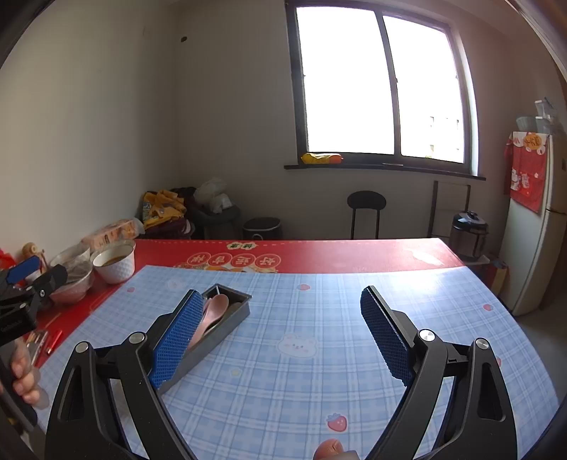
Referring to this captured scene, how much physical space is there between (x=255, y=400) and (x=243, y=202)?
1.315 meters

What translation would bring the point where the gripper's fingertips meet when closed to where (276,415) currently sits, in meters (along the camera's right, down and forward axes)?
(-0.005, 0.194, 0.079)

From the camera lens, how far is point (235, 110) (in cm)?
125.3

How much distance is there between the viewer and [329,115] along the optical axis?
129.7cm

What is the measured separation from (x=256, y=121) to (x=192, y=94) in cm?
54.1

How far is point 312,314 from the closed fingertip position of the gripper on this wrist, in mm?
295

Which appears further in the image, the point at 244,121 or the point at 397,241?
the point at 244,121

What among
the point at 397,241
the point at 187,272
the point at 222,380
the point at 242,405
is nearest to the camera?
the point at 242,405

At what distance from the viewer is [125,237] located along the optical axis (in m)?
0.794

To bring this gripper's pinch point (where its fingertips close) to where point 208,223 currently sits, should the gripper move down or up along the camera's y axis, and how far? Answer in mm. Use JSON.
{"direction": "up", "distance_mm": 101}

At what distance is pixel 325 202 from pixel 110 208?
4.110 ft

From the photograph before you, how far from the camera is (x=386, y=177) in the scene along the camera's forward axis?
1261 millimetres

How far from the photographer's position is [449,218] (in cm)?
126.0

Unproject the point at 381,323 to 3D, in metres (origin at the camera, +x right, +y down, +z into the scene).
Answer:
(0.045, 0.039, 0.083)

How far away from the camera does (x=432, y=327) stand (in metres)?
0.306

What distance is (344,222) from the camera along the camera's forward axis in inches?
54.97

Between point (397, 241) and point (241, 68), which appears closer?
point (397, 241)

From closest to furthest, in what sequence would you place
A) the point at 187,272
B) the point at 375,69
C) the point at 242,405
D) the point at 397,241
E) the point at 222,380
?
1. the point at 242,405
2. the point at 222,380
3. the point at 187,272
4. the point at 397,241
5. the point at 375,69

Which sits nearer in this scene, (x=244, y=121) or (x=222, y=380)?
(x=222, y=380)

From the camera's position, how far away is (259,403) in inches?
8.94

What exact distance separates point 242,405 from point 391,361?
0.825 feet

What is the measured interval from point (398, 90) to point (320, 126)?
67.3cm

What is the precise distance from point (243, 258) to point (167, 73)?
1485 millimetres

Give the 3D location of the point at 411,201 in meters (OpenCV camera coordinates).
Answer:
(0.900, -0.227, 1.282)

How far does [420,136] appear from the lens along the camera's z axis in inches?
48.61

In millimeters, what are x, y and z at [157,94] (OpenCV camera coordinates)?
(-803, -929, 1058)

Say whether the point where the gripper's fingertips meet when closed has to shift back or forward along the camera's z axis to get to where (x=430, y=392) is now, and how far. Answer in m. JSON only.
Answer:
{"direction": "back", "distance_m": 0.089}
